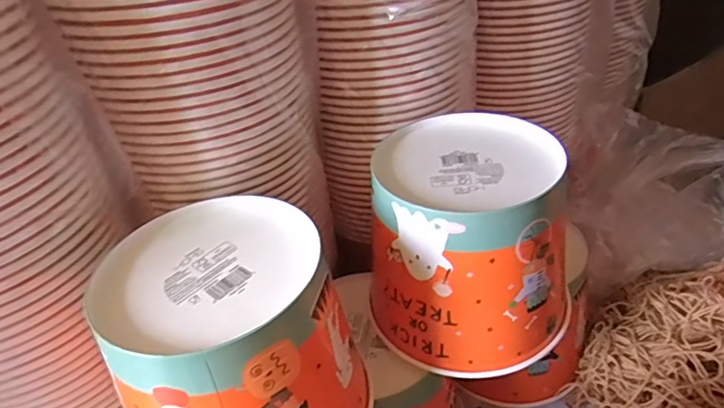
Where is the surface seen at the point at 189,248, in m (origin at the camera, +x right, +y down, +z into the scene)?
(-0.108, 0.028, 0.321)

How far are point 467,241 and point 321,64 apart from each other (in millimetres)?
183

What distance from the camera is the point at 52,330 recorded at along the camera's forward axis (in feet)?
1.027

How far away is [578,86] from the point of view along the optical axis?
0.526 meters

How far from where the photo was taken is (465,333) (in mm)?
351

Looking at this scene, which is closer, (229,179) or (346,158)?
(229,179)

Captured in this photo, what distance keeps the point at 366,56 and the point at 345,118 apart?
0.188ft

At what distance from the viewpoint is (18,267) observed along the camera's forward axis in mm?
291

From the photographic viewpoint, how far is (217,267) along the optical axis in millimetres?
305

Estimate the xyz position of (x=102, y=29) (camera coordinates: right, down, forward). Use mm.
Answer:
(-147, -99, 291)

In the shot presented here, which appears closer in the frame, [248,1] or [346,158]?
[248,1]

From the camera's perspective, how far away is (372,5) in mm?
364

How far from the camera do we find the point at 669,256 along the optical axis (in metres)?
0.549

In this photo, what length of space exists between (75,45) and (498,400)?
453mm

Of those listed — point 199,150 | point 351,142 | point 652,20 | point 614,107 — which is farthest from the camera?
point 652,20

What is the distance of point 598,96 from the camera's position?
1.809 ft

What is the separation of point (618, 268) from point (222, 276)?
1.354 feet

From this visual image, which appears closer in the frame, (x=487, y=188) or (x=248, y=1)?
(x=248, y=1)

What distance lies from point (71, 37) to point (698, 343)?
525 mm

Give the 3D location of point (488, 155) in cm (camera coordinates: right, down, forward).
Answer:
(9.1, -3.5, 36.9)

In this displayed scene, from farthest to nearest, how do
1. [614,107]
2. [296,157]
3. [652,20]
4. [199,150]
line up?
[652,20] > [614,107] > [296,157] > [199,150]

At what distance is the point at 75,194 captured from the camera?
309 millimetres

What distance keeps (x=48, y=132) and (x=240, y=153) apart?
0.367 ft
